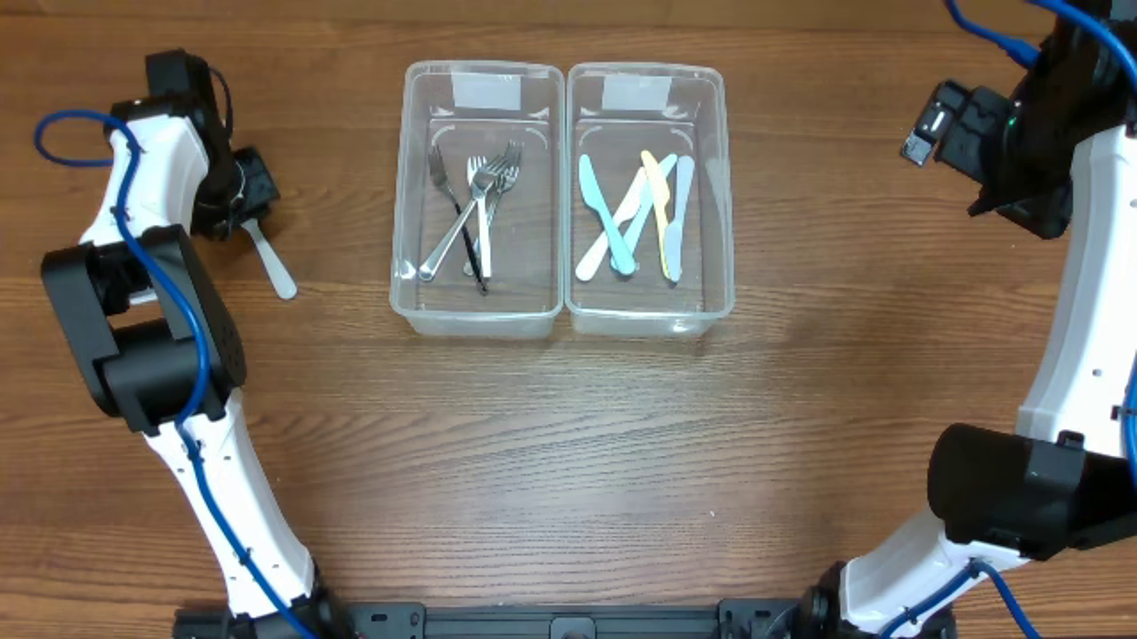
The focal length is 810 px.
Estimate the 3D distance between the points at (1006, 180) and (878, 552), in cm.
30.7
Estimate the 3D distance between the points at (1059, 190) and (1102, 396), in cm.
24.7
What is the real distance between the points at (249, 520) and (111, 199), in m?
0.26
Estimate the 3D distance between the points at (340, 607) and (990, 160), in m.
0.65
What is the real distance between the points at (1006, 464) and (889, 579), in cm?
20.9
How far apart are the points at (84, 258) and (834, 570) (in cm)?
64.8
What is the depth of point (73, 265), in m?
0.53
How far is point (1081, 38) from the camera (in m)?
0.52
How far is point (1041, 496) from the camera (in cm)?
44.4
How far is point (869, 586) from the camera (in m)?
0.66
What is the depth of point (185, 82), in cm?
76.7
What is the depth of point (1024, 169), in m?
0.58
